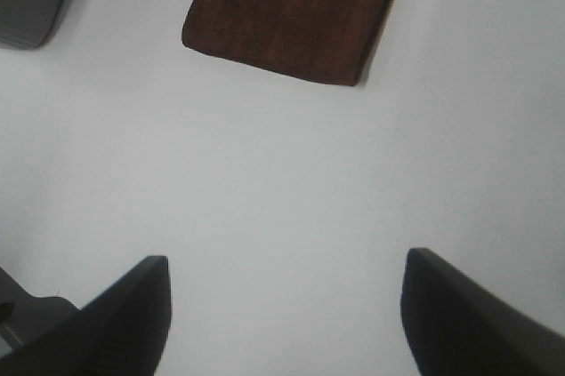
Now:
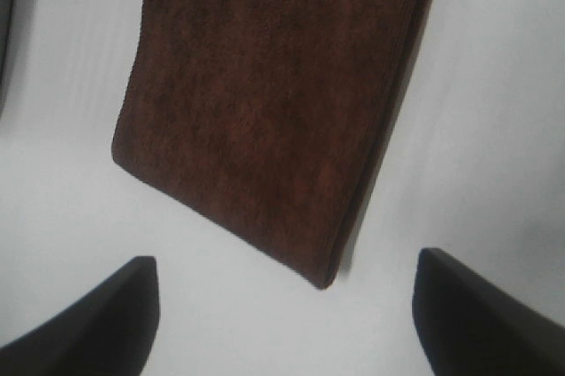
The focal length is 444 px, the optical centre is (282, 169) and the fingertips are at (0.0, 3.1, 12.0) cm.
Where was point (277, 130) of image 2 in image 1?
out of view
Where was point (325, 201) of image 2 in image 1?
[353, 34]
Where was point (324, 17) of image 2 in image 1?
out of view
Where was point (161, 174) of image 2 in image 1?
[224, 43]
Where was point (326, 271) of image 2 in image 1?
[354, 75]
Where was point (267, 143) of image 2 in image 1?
[312, 8]
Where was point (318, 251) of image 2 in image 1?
[350, 61]
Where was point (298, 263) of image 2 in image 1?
[334, 74]
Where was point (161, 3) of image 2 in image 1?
out of view
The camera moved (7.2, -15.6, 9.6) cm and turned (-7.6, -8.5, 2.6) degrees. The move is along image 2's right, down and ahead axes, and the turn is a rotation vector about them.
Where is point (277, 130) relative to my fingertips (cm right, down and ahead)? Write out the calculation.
In image 1: out of view, so can't triangulate
Depth ≈ 21.5 cm
Right of the camera = (x − centre x) × depth ÷ focal length = (277 − 282) × 21.5 ÷ 444 = -0.2 cm
Down from the camera = (y − centre y) × depth ÷ focal length = (130 − 169) × 21.5 ÷ 444 = -1.9 cm
Offset = (right, down, depth) − fingertips = (-0.2, -1.9, 21.5) − (0.0, 3.1, 12.0) = (-0.2, -5.0, 9.5) cm
If I closed now, would that point be between the fingertips? no
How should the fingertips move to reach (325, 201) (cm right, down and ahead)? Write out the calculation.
In image 1: (353, 34)
Lens distortion: small
Corrected for the turn = (353, 34) rotated by (7.6, 8.5, -2.6) degrees = (420, -45)
Shift in y = -45 − 201 = -246 px
Pixels from centre = -45 − 169 = -214 px
Depth = (focal length × move down − pixels from centre × move ahead) ÷ shift = (444 × (-15.6) − (-214) × 9.6) ÷ (-246) = (-6926.4 − (-2054.4)) ÷ (-246) = -4872 ÷ (-246) = 19.8 cm
Right of the camera = (x − centre x) × depth ÷ focal length = (325 − 282) × 19.8 ÷ 444 = 1.9 cm
Down from the camera = (y − centre y) × depth ÷ focal length = (201 − 169) × 19.8 ÷ 444 = 1.4 cm
Offset = (right, down, depth) − fingertips = (1.9, 1.4, 19.8) − (0.0, 3.1, 12.0) = (1.9, -1.7, 7.8) cm
If I closed now, would that point be between the fingertips? no
